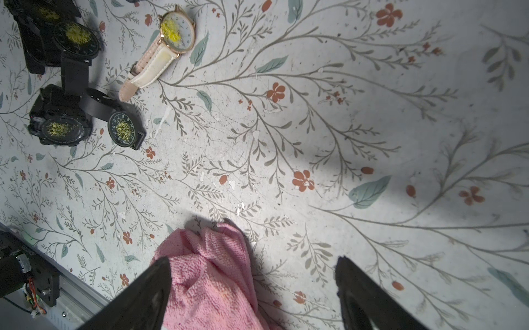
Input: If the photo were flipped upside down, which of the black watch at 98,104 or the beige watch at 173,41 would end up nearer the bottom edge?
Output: the beige watch
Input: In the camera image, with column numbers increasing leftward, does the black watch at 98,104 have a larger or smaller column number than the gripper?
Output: larger
